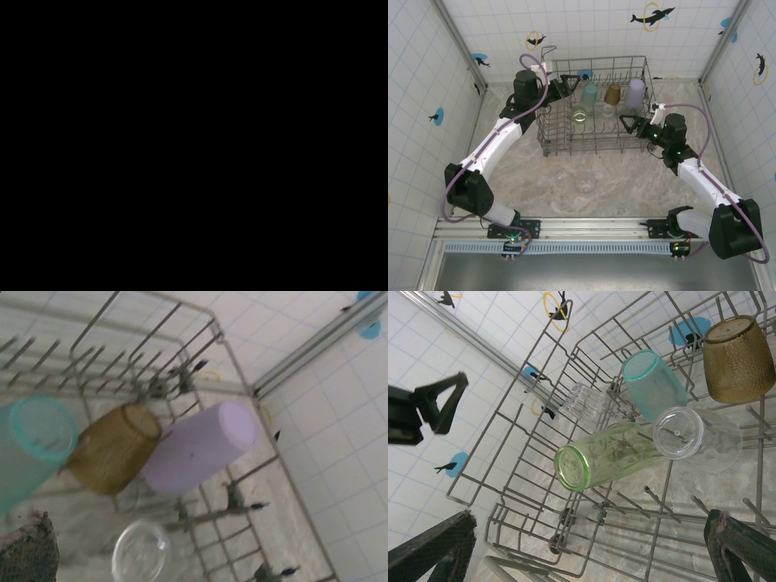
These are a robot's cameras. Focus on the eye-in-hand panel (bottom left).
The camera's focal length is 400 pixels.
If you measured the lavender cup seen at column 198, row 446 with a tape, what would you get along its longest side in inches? Approx. 5.8 in
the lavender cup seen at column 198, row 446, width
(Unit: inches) Approx. 2.8 in
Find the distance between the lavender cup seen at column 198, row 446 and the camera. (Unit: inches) Approx. 16.9 in
